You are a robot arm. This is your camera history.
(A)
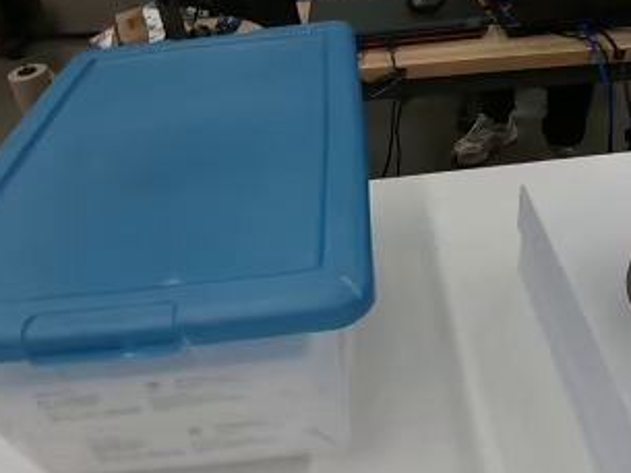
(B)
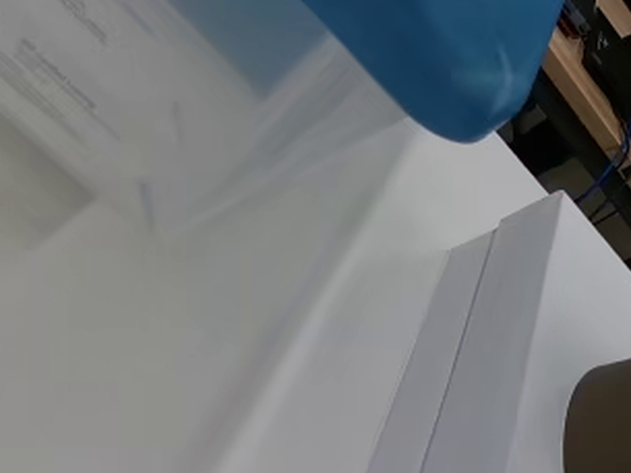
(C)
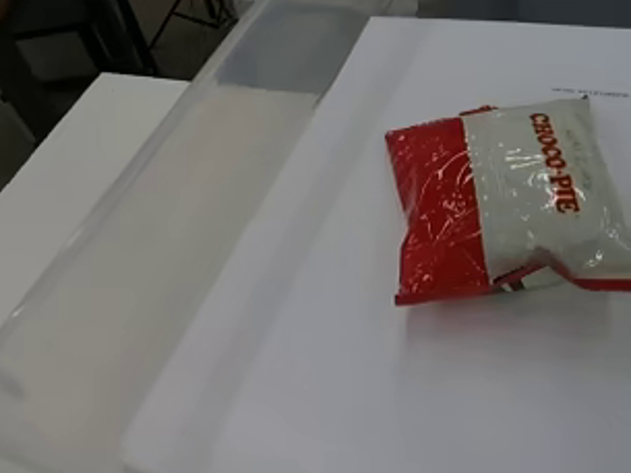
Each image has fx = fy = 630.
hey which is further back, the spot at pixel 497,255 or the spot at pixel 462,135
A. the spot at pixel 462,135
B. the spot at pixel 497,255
A
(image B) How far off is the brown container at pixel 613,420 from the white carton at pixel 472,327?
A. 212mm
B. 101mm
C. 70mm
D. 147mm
B
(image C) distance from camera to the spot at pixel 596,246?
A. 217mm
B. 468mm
A
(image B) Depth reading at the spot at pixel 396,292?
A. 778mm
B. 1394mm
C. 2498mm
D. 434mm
D
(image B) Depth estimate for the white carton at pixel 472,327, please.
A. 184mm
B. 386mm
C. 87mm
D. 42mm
B
